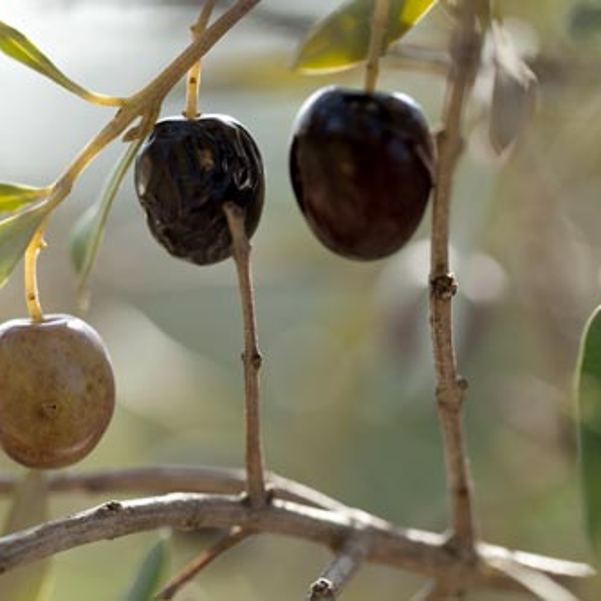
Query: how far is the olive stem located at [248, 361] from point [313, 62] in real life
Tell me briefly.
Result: That's roughly 5.2 cm.
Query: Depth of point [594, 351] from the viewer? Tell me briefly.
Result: Roughly 28.7 cm.
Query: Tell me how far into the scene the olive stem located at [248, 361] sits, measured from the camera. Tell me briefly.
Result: About 29.3 cm from the camera.
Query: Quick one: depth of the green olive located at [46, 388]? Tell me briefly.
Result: 30.6 cm, roughly.
